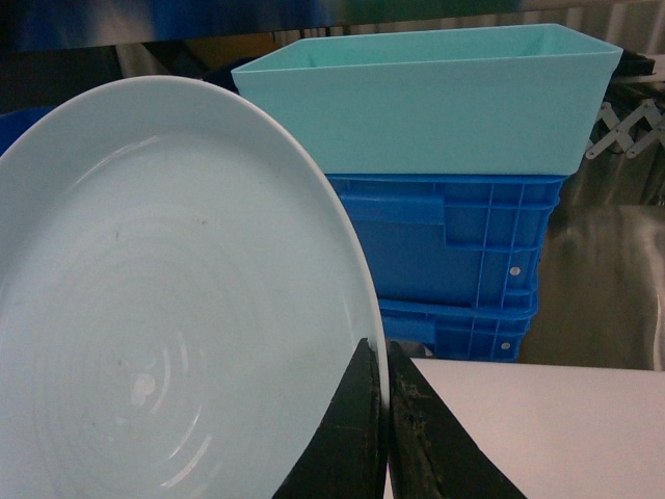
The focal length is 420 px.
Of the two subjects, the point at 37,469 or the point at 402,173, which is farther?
the point at 402,173

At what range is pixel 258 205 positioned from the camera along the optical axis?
120 mm

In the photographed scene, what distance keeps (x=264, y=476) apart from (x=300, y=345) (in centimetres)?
3.5

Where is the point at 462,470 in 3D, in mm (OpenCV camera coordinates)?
(19, 32, 63)

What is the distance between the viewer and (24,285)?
5.87 inches

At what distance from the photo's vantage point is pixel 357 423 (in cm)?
7.1

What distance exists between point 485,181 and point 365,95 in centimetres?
13.3

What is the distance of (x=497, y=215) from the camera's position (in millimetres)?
401

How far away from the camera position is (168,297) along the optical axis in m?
0.129

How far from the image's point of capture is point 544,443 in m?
0.385

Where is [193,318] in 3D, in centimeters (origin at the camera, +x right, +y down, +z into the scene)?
(-4.3, 1.8, 12.5)

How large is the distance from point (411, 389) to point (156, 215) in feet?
0.327

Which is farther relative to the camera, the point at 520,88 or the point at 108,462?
the point at 520,88

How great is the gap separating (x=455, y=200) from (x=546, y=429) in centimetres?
23.5

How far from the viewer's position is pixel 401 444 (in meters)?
0.076

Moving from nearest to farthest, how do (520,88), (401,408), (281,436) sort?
(401,408) < (281,436) < (520,88)

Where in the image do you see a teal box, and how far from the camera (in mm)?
(436,104), 350 mm

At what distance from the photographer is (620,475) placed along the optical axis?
0.355 m
